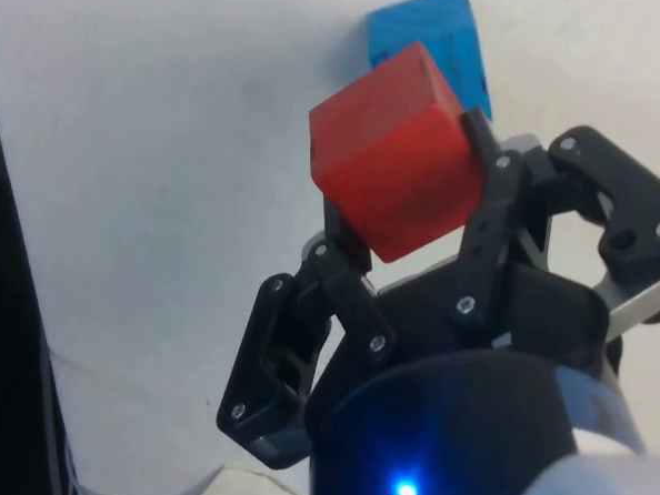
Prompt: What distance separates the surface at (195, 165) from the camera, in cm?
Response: Looks like 40.9 centimetres.

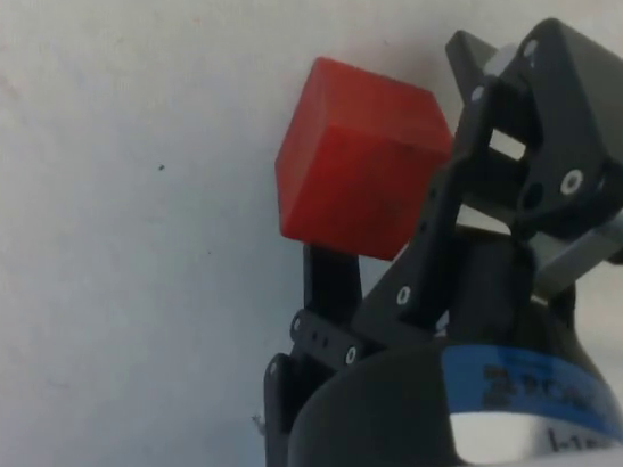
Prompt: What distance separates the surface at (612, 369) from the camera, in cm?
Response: Looks like 38.8 centimetres.

